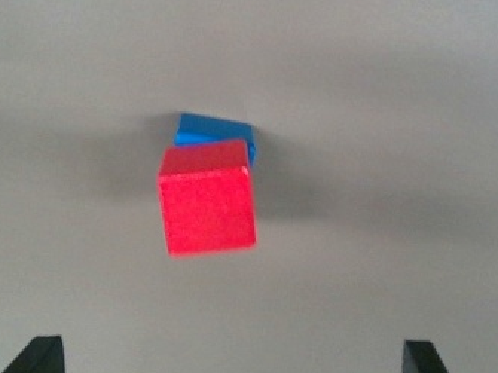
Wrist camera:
(1) Would a finger opening of 3 centimetres be wide enough for the red block near (204, 180)? Write 1 for yes and 0 for no.
Solution: 0
(2) Work out the camera-relative left/right, up/down and forward/back move that takes the red block near (204, 180) to the spot where the blue block near (196, 128) is. Report lengths in cm. A rough figure will do. Use signs: + is left and down and forward.
Solution: [1, -3, 6]
